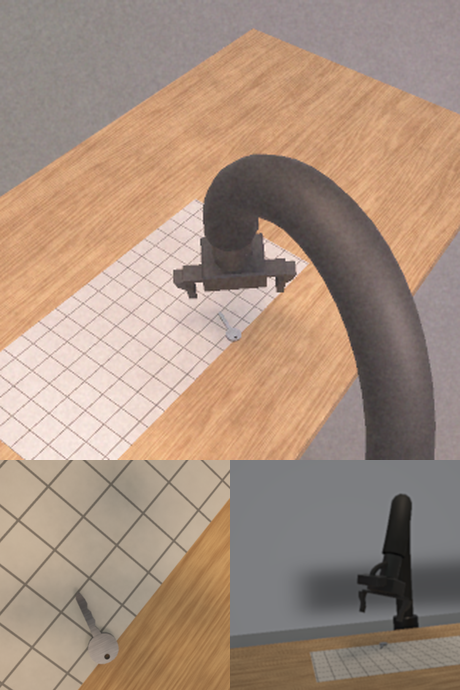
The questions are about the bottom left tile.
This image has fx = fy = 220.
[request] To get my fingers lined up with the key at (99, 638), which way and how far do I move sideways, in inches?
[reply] 0.5 inches to the left.
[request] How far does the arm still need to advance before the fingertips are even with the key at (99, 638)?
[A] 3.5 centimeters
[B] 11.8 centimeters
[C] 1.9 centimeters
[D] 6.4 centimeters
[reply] [D] 6.4 centimeters
